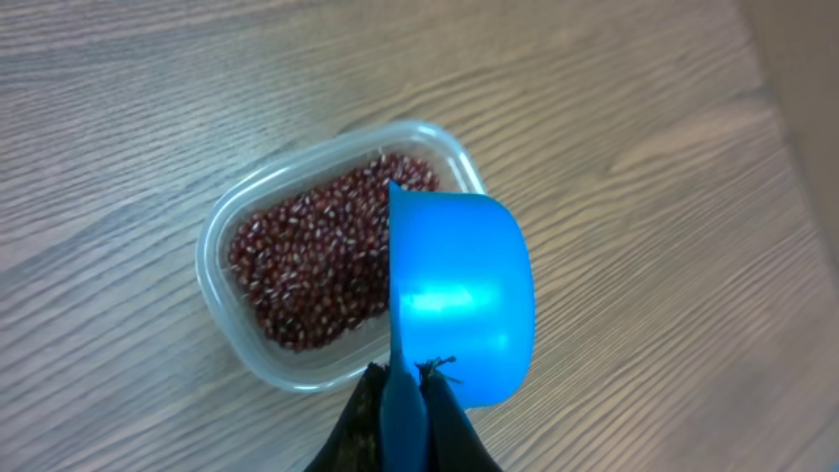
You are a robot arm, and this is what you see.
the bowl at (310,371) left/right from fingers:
0.06 m to the left
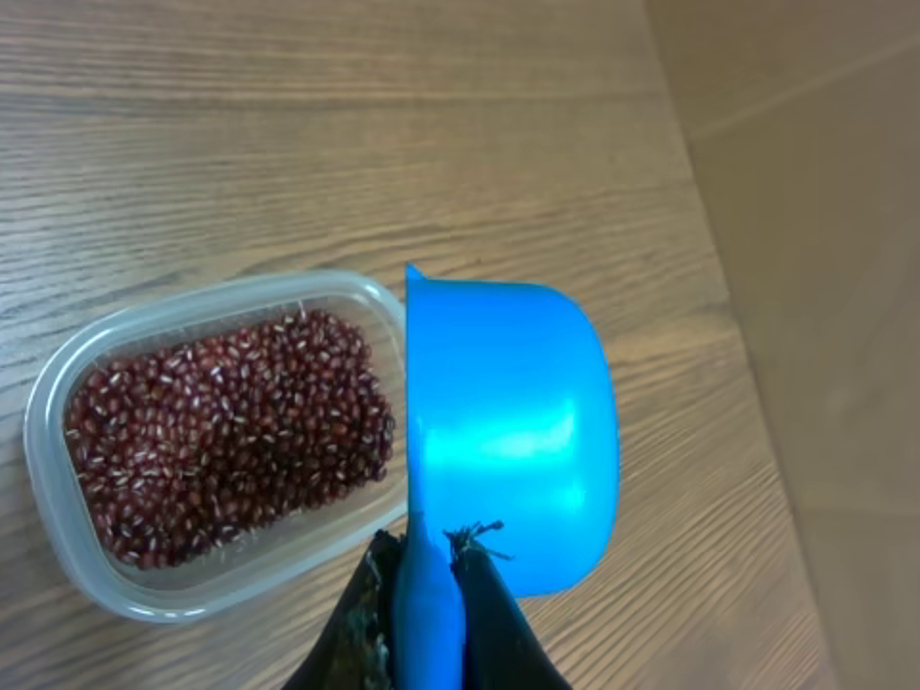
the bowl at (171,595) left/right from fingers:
0.10 m to the left
